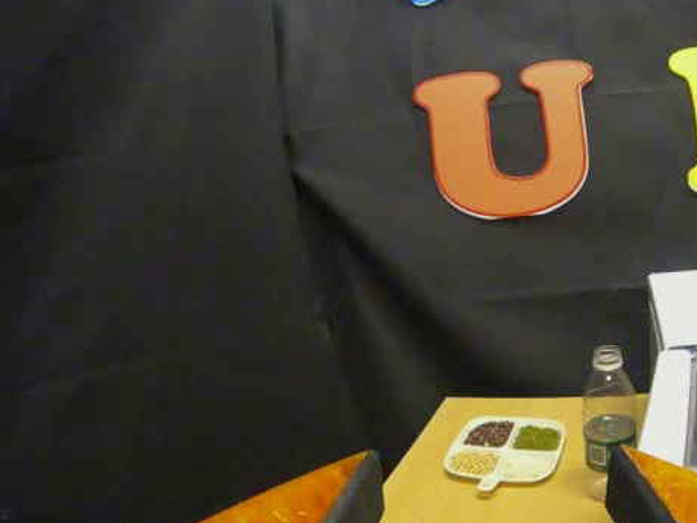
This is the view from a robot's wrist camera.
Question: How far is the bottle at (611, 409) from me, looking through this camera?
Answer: Around 0.397 m

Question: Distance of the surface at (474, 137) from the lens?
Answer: Around 0.745 m

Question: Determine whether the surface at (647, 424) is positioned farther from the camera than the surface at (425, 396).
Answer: No

